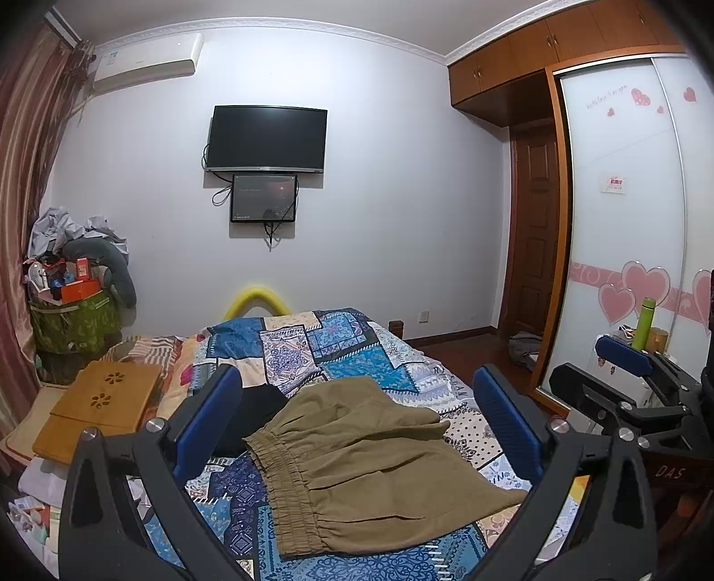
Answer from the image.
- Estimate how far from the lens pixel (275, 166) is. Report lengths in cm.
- 149.9 cm
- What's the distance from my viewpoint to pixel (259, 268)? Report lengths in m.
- 1.679 m
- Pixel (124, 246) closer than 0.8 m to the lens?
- no
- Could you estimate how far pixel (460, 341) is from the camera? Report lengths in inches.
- 93.3 in
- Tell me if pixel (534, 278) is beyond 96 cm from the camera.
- yes
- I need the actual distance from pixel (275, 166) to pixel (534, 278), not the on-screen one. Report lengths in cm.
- 217.6 cm
